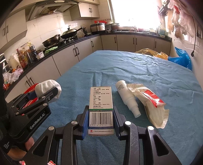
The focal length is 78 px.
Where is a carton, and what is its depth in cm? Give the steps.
Pixel: (100, 101)
Edge pixels: (88, 110), (113, 110)
Span in the image = 113 − 88 = 25 px
Real span ≈ 3.3 cm
Distance from the camera = focal length × real span ÷ span in the image = 78 × 3.3 ÷ 25 = 10.3 cm
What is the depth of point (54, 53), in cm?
76.0
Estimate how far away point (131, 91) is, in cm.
16.1
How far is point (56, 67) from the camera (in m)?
0.858
